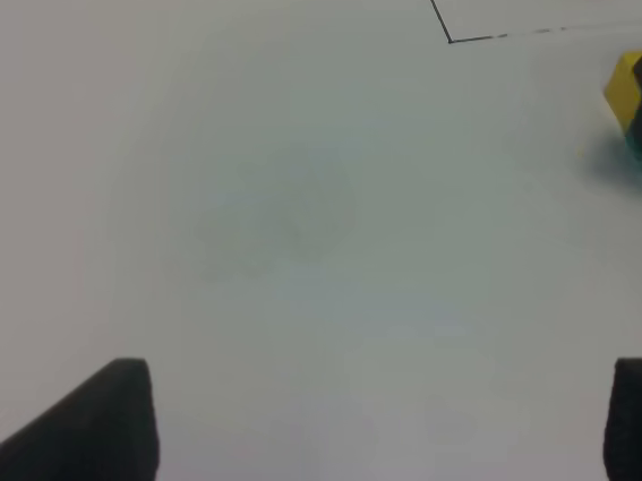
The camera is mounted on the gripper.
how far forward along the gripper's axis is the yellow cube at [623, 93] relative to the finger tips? The approach depth from the fingertips to the yellow cube at [623, 93] is about 37.0 centimeters.
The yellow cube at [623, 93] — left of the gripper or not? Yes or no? no
